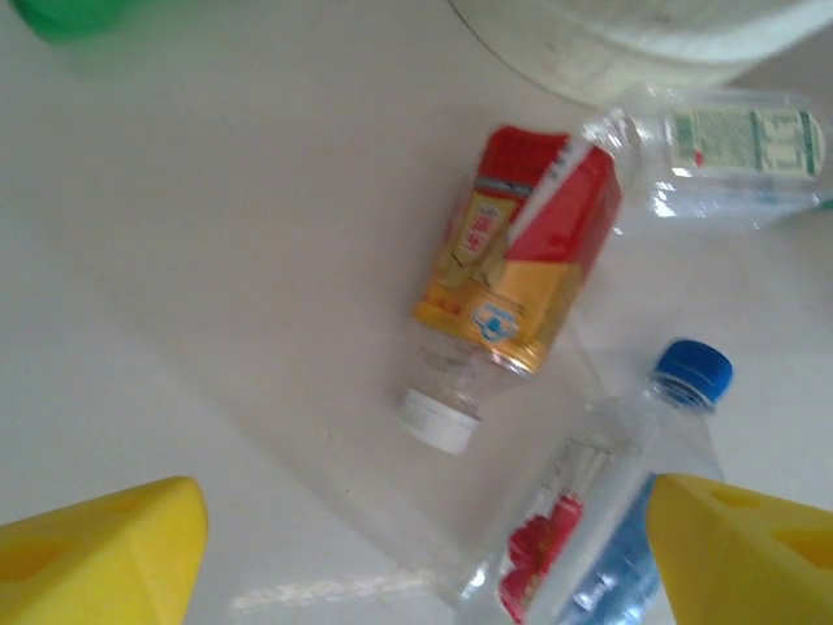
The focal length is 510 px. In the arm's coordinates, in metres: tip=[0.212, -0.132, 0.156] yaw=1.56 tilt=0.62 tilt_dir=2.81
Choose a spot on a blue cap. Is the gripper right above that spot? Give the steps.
Blue cap: at (695, 365)
Where the gripper would land: (356, 431)
Gap right in the picture ~ 0.146 m
Gap up in the picture ~ 0.028 m
Picture right, in the arm's axes = (cos(yaw), sin(yaw)) = (cos(1.56), sin(1.56)) = (0.011, 1.000)
Picture up, in the arm's axes = (-sin(yaw), cos(yaw)) = (-1.000, 0.011)
Move = gap right * picture right + gap up * picture up = 0.146 * (0.011, 1.000) + 0.028 * (-1.000, 0.011) = (-0.026, 0.146) m
Target = tip + move = (0.212, -0.132) + (-0.026, 0.146) = (0.186, 0.014) m
Length of the move = sqrt((-0.026)**2 + 0.146**2) = 0.148 m
Lined up (within 0.02 m)? 0.148 >= 0.02, so no
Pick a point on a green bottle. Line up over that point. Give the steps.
Green bottle: at (61, 25)
Where the gripper would land: (356, 431)
Gap right in the picture ~ -0.134 m
Gap up in the picture ~ 0.185 m
Picture right, in the arm's axes = (cos(yaw), sin(yaw)) = (cos(1.56), sin(1.56)) = (0.011, 1.000)
Picture up, in the arm's axes = (-sin(yaw), cos(yaw)) = (-1.000, 0.011)
Move = gap right * picture right + gap up * picture up = -0.134 * (0.011, 1.000) + 0.185 * (-1.000, 0.011) = (-0.186, -0.132) m
Target = tip + move = (0.212, -0.132) + (-0.186, -0.132) = (0.026, -0.264) m
Length of the move = sqrt((-0.186)**2 + (-0.132)**2) = 0.228 m
Lined up before moving (within 0.02 m)? 0.228 >= 0.02, so no
